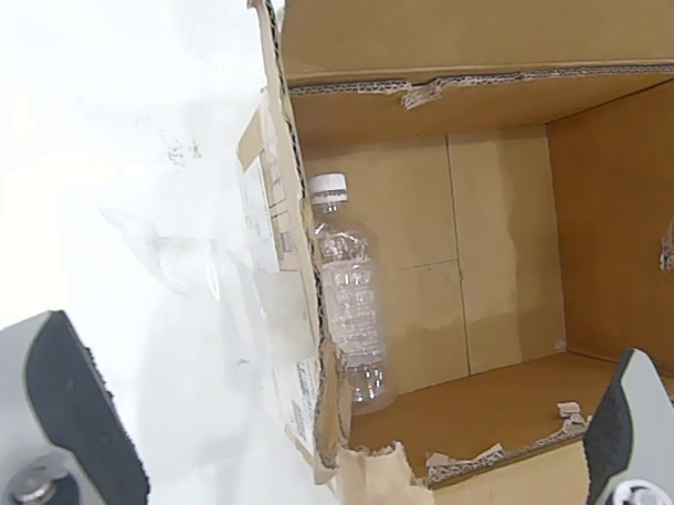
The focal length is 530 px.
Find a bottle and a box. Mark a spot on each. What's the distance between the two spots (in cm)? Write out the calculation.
Bottle: at (345, 244), depth ~ 42.1 cm
Box: at (507, 6), depth ~ 25.3 cm
Difference in the image plane ~ 12.3 cm
Depth difference = 42.1 - 25.3 = 16.8 cm
Distance = sqrt(difference in the image plane**2 + depth difference**2) = sqrt(12.3**2 + 16.8**2) = 20.8 cm
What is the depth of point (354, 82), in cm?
27.9
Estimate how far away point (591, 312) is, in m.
0.491
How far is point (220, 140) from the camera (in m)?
0.409
